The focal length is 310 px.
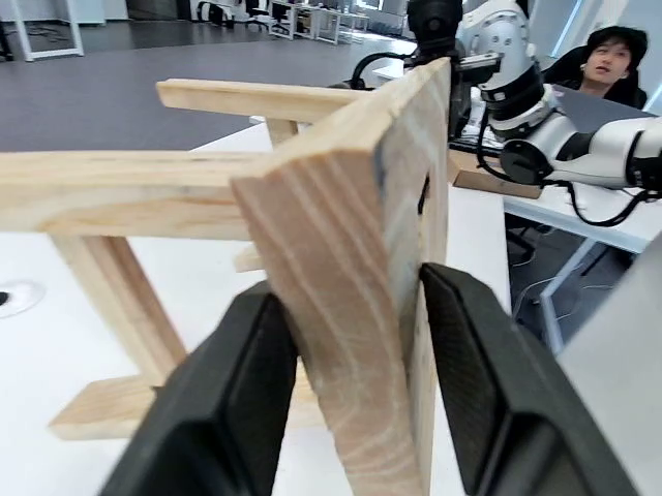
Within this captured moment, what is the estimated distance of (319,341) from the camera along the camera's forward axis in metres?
0.077

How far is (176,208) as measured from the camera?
84 millimetres

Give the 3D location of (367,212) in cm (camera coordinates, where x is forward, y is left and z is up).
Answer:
(6.2, -0.4, 1.0)

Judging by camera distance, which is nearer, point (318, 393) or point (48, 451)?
point (318, 393)

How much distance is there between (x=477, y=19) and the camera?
13.40 inches

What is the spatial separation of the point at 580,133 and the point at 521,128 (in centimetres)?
7.1

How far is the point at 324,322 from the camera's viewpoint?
0.244 ft

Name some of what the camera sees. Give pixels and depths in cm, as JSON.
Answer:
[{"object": "crossbar", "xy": [109, 300], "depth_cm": 12.2}]

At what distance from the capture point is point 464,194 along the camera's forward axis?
745mm

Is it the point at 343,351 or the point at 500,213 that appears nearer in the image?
the point at 343,351

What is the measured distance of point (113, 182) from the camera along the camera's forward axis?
8.3cm

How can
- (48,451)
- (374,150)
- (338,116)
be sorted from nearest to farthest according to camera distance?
1. (374,150)
2. (338,116)
3. (48,451)

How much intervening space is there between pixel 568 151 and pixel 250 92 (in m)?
0.388

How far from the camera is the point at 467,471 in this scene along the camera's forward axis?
0.224ft

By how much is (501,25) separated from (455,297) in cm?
39.7

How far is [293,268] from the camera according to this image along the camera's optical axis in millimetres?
69

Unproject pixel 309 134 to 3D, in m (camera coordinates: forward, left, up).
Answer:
(0.071, 0.009, 0.029)

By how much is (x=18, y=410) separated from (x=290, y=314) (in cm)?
35.5
